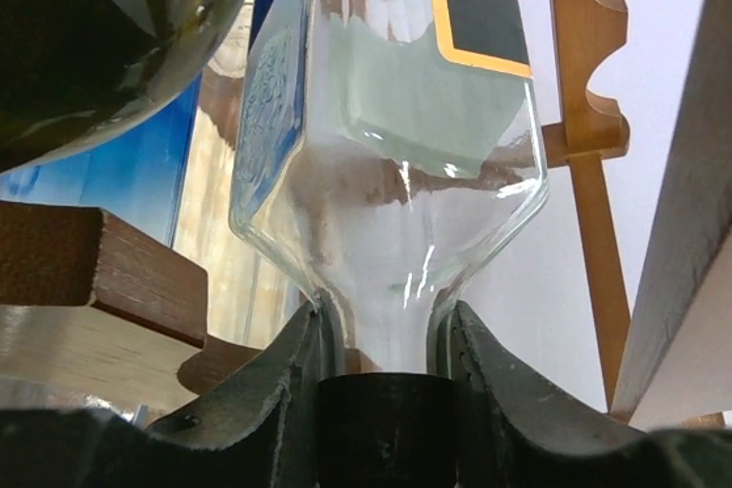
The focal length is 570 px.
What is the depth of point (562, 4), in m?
0.282
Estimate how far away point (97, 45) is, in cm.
6.9
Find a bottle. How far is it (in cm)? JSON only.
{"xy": [388, 176], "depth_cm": 11.9}
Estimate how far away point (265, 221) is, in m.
0.122
